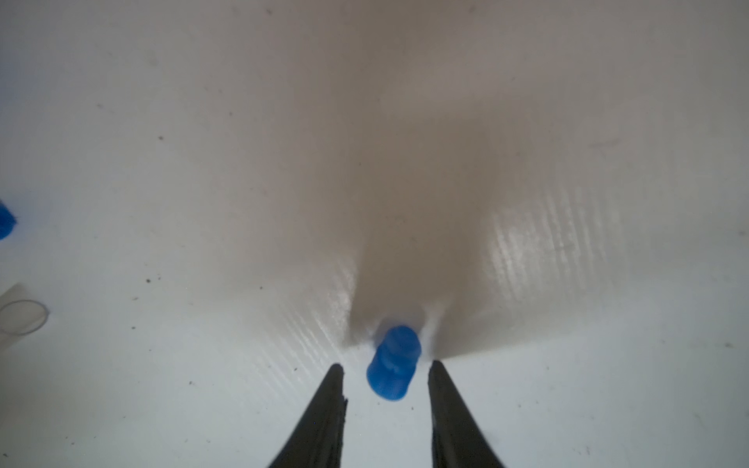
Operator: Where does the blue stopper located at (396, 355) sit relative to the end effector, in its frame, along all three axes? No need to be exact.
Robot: Right: 0 cm, up: 1 cm, forward: 0 cm.
